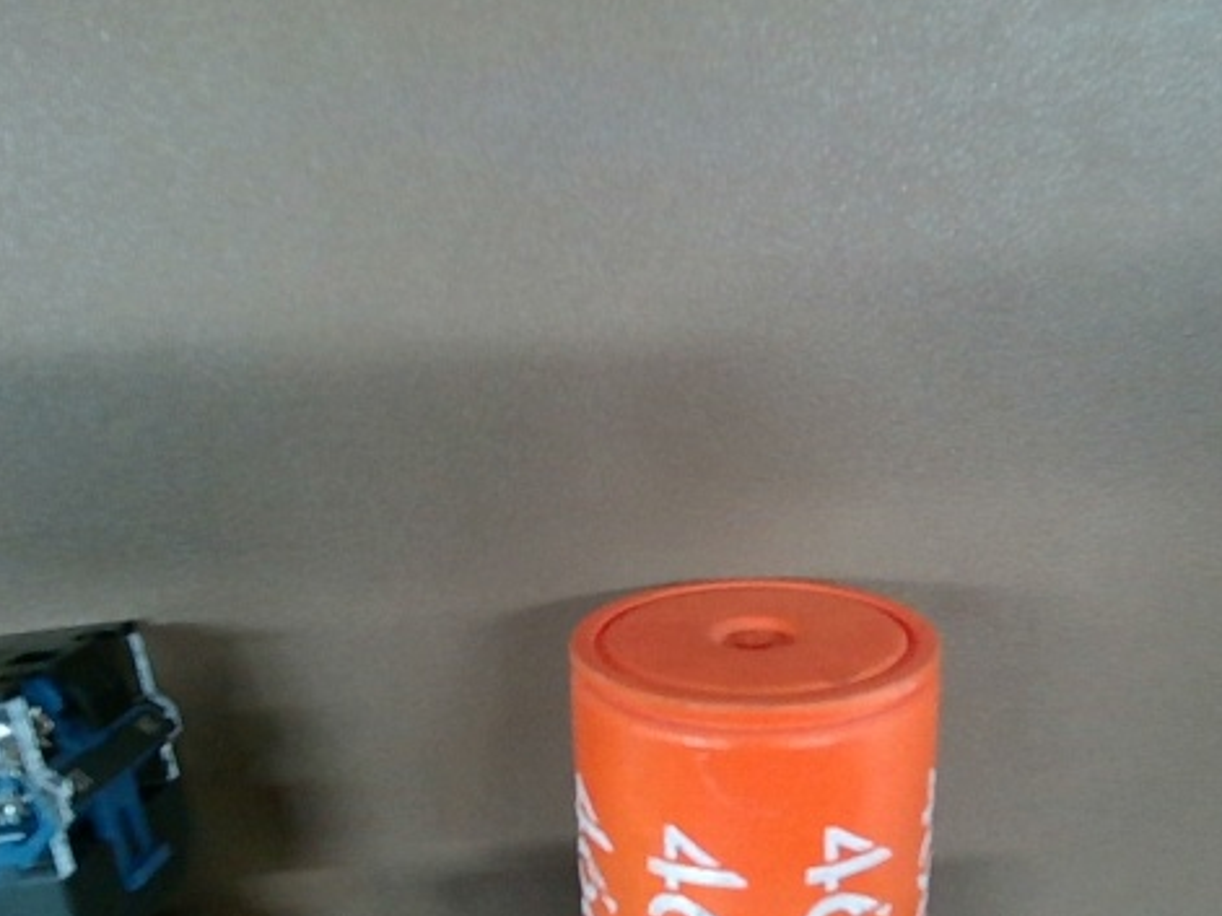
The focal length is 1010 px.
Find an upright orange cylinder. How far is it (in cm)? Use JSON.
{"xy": [753, 818], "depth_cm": 10.6}
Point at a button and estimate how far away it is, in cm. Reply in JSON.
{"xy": [22, 834], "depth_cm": 12.2}
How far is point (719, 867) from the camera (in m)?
0.109
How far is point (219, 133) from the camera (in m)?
0.124
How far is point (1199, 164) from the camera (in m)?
0.133
